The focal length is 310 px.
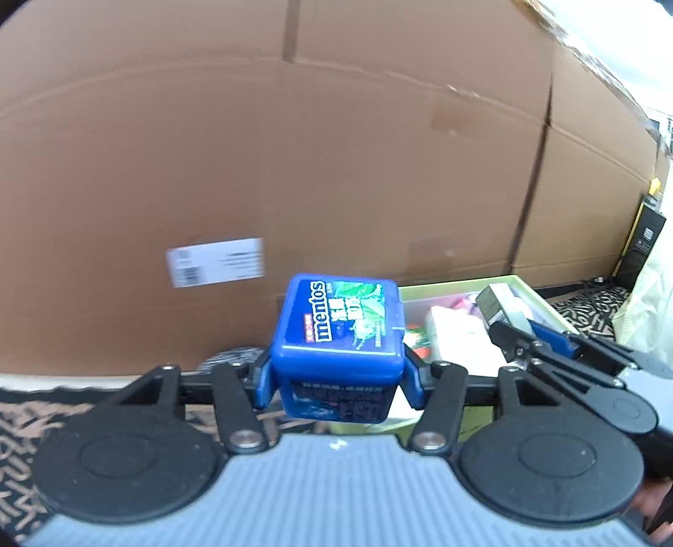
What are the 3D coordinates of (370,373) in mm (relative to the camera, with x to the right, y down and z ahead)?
(12, 36, 107)

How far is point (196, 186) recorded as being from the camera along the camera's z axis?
22.1 centimetres

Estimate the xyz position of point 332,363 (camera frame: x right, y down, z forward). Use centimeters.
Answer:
(-0.2, 3.2, 10.7)

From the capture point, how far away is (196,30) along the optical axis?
0.514 ft

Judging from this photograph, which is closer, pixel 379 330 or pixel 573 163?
pixel 379 330

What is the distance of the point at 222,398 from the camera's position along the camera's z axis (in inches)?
3.00

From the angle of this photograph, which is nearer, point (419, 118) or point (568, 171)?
point (419, 118)

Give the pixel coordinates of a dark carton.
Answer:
(644, 244)

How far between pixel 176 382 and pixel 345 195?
8.77 inches

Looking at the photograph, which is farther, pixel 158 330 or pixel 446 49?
pixel 158 330

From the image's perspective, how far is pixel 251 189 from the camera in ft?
0.786

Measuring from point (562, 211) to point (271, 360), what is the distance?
0.502 m

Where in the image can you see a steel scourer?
[229,358]

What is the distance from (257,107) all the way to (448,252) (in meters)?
0.262

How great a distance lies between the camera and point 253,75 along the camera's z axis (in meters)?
0.192

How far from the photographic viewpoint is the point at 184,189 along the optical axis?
219 millimetres

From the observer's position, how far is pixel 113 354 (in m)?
0.263

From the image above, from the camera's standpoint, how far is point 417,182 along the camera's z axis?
29.2cm

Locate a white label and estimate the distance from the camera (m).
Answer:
[215, 263], 0.260 m

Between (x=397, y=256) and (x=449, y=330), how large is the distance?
0.096 m

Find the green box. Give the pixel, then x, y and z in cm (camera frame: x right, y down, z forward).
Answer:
(543, 303), at (25.8, 3.7, 33.1)
